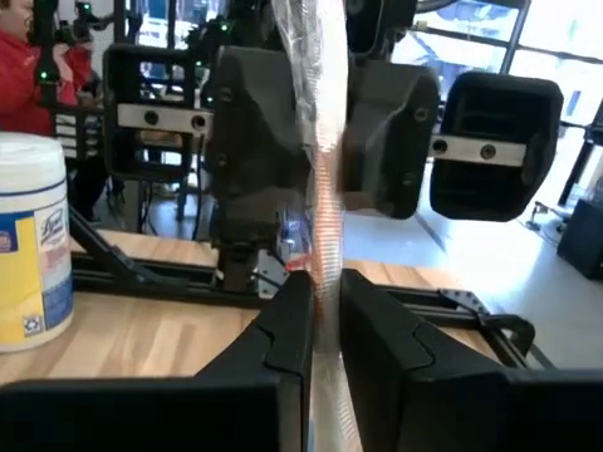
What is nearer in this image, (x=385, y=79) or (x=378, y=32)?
(x=385, y=79)

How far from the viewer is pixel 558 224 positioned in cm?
354.7

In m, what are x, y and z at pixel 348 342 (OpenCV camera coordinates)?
(0.010, 0.026, 0.092)

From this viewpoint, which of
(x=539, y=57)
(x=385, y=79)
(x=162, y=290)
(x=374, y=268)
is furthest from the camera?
(x=539, y=57)

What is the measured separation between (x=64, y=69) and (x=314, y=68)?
1.881 meters

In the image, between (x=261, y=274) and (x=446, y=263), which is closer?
(x=261, y=274)

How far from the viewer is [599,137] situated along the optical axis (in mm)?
3435

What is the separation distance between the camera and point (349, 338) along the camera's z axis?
0.300 ft

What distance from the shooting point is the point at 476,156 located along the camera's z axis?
0.562ft

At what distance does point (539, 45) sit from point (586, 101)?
2.665ft

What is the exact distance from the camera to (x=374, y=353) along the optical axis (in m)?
0.075

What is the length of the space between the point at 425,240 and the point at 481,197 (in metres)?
2.872

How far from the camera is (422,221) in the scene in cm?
326.8

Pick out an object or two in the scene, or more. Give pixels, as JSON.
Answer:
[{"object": "clear wrapper", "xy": [318, 258]}]

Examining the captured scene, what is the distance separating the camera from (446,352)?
2.58 inches

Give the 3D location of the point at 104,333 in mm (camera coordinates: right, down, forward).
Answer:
(-227, 124, 468)

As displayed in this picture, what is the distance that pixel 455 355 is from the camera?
6.4 centimetres

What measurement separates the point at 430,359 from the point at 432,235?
10.219 ft
